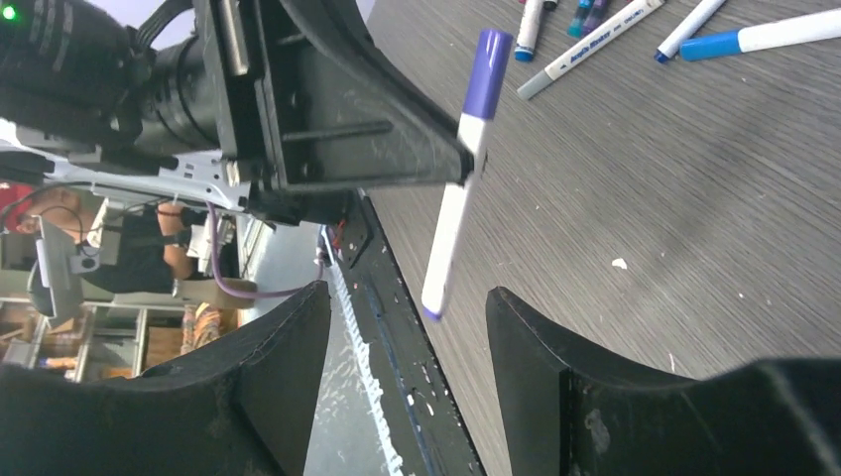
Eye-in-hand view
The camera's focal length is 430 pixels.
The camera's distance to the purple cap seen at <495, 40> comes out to 15 centimetres.
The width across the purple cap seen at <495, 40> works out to 1 centimetre.
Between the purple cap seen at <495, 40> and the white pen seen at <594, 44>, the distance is 20 centimetres.
